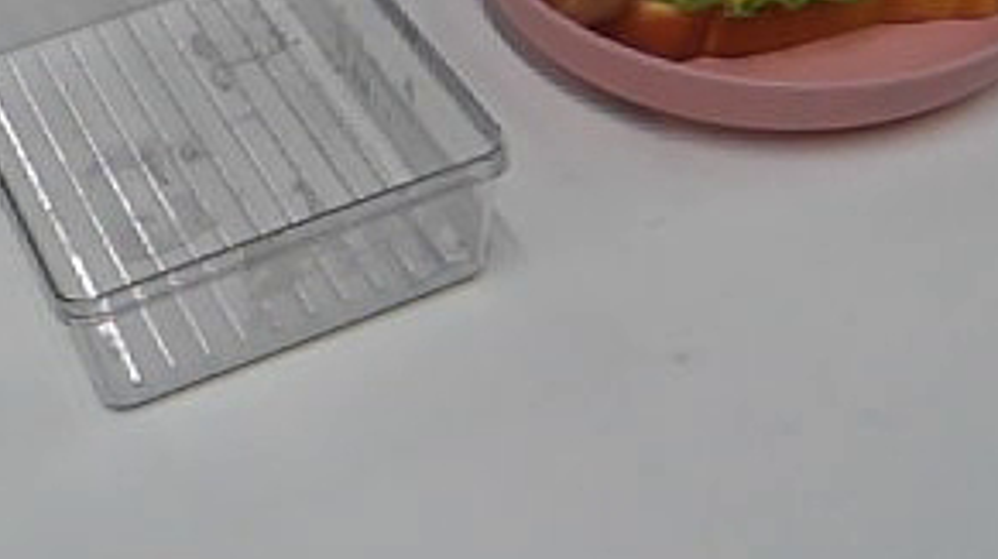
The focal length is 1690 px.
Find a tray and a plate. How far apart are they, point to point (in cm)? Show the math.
Tray: at (238, 156), depth ~ 54.3 cm
Plate: at (869, 77), depth ~ 54.2 cm
Offset across the image ~ 20.3 cm
Depth offset = 54.3 - 54.2 = 0.1 cm
Total distance = sqrt(offset across the image**2 + depth offset**2) = sqrt(20.3**2 + 0.1**2) = 20.3 cm
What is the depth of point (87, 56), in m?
0.581
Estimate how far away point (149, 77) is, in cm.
57.2
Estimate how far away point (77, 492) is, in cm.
45.7
